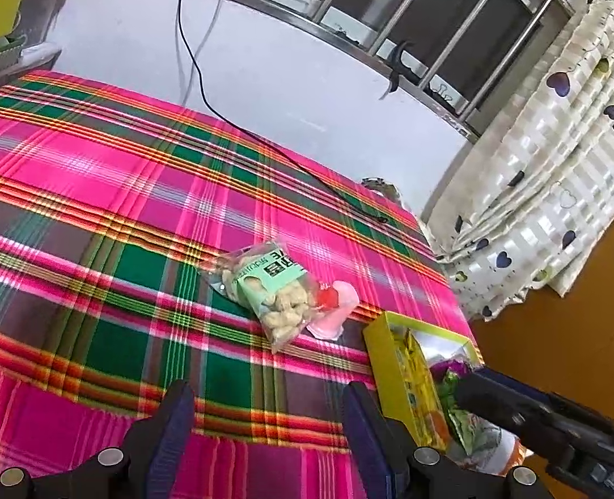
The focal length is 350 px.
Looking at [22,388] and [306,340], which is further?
[306,340]

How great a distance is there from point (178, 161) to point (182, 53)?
0.421 metres

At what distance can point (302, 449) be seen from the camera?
0.666 ft

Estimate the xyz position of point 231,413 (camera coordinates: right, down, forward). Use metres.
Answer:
(-0.046, 0.102, 0.197)

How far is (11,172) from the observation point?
0.753 ft

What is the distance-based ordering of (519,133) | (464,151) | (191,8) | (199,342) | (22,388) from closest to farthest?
(22,388)
(199,342)
(191,8)
(519,133)
(464,151)

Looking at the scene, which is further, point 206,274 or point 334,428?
point 206,274

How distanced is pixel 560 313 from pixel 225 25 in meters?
1.151

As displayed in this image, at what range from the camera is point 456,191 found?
0.814 m

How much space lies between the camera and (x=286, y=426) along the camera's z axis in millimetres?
211

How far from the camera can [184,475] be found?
5.97 inches

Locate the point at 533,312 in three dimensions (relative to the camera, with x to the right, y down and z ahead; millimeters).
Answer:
(728, 166, 927)

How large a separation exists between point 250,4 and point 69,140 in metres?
0.506

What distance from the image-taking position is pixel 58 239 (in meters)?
0.215

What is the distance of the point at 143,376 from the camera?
18.2 centimetres

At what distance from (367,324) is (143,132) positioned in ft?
1.148

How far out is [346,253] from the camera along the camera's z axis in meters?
0.423

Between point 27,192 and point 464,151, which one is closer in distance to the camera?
point 27,192

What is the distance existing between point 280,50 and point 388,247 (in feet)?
1.563

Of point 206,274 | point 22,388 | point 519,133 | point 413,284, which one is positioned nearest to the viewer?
point 22,388

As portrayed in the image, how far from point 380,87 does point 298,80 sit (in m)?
0.183

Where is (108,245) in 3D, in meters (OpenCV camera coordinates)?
(-0.152, -0.007, 0.238)

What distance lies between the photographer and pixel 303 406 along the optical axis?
22.9 centimetres
